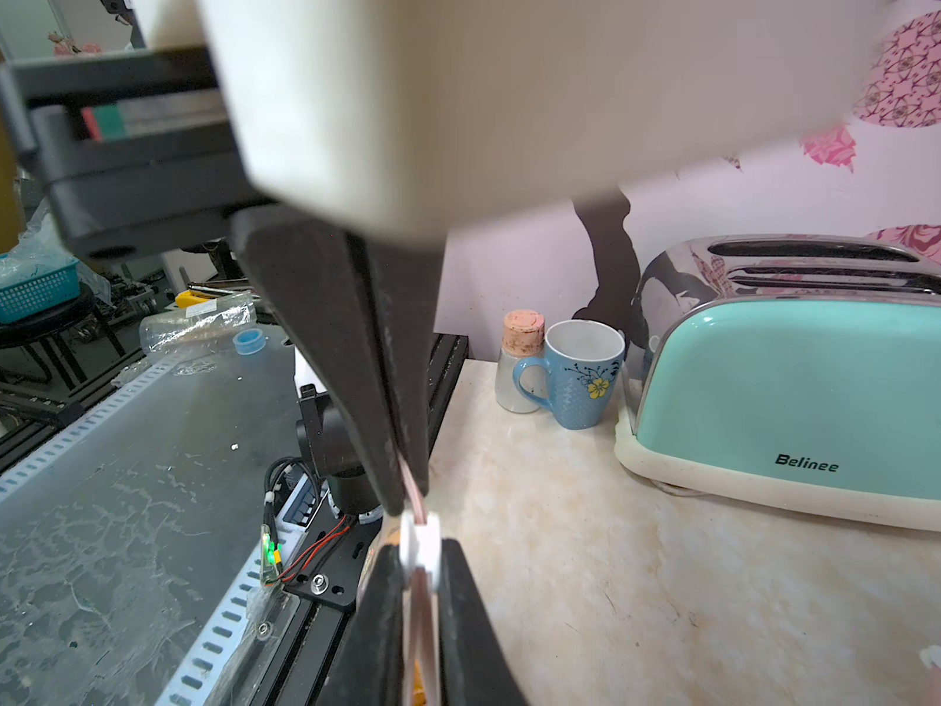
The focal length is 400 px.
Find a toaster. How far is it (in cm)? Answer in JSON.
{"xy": [810, 376], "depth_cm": 30.7}
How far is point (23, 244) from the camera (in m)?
1.13
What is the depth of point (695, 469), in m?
0.37
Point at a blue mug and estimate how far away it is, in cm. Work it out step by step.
Pixel: (583, 359)
Edges: (545, 343), (610, 395)
Apparent size = sqrt((610 - 545)^2 + (395 - 343)^2) = 83 px
Real size: about 8.6 cm
Distance from the camera = focal length * real size / apparent size = 400 * 8.6 / 83 = 41.4 cm
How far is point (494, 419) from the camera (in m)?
0.50
